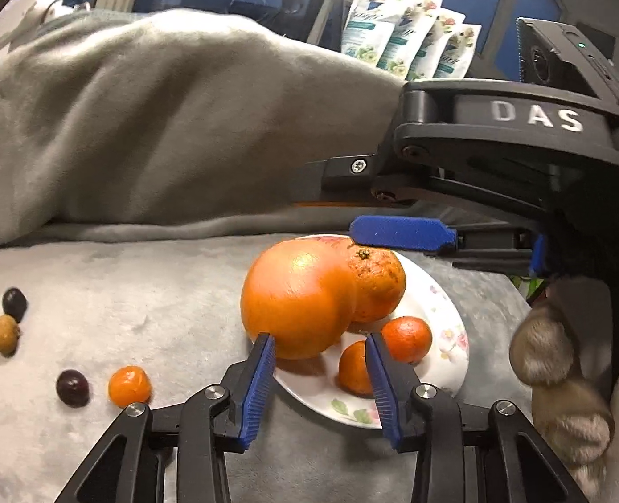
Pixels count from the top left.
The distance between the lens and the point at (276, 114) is 20.9 cm.
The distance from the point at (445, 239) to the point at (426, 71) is 44.5 cm.
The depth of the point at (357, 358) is 15.5 cm.
